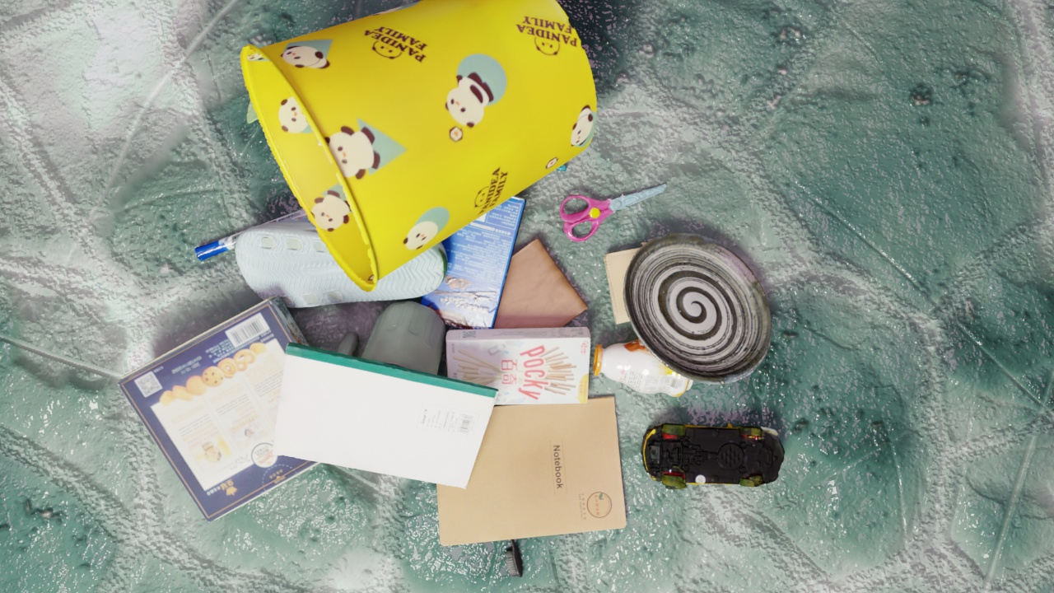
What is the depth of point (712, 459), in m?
0.823
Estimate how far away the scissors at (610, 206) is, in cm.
87.8
